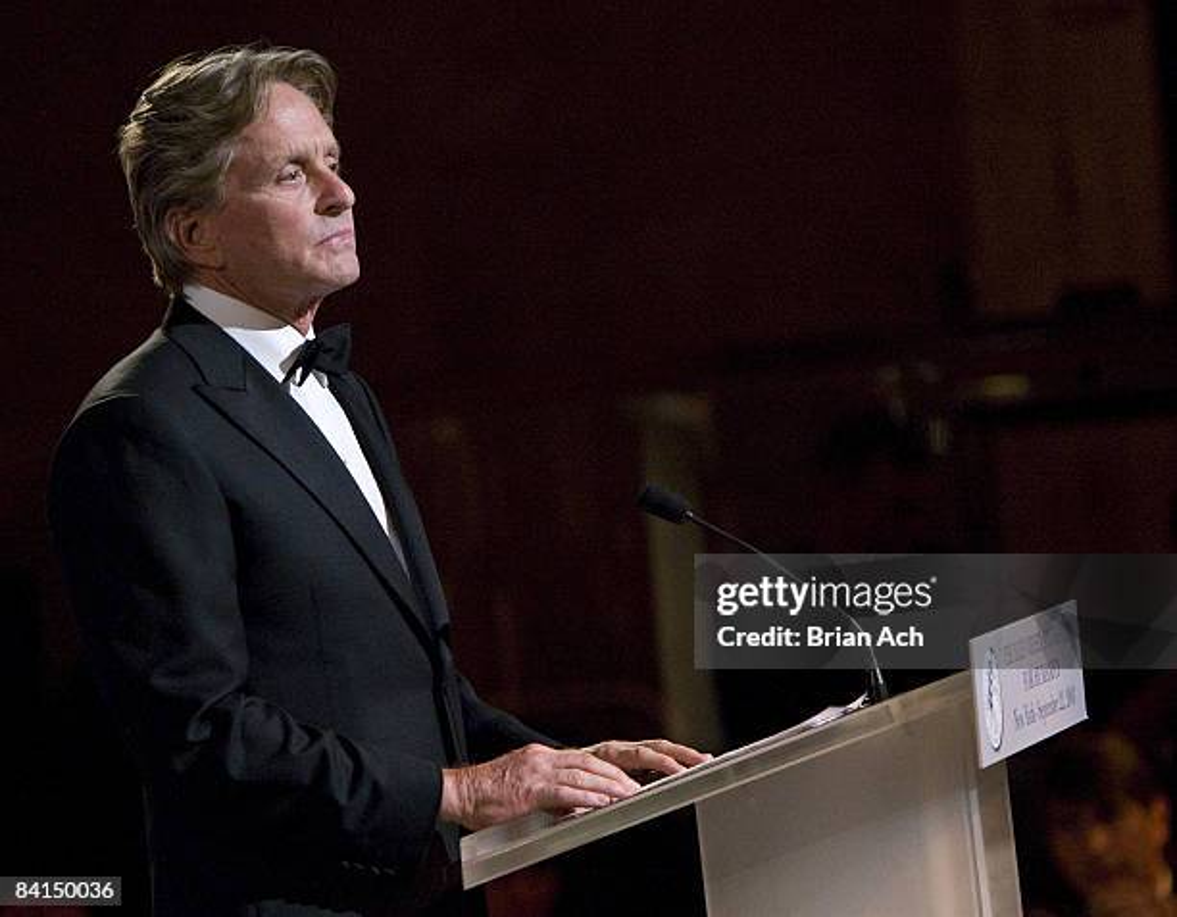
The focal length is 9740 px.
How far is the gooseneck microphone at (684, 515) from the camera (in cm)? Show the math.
Edges: (647, 485), (889, 691)
True size across the view ≈ 27.9 cm
Size in pixels = sqrt((889 - 647)^2 + (691 - 485)^2) = 318 px
Distance from the camera = focal length * true size / size in pixels = 9740 * 27.9 / 318 = 854.5 cm
